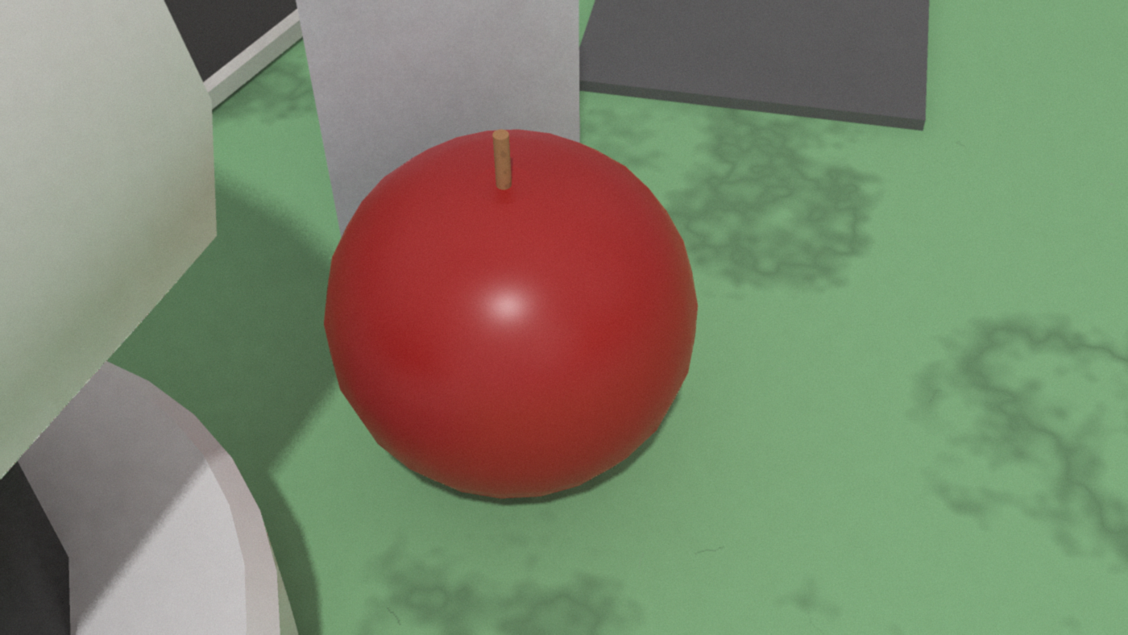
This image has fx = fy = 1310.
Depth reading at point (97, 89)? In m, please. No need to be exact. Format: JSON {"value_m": 0.13}
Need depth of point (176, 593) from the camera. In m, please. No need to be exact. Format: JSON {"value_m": 0.19}
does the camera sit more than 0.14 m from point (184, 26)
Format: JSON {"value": true}
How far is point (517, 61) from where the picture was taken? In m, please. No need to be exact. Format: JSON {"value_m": 0.25}
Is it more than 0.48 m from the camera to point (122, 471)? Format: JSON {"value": false}
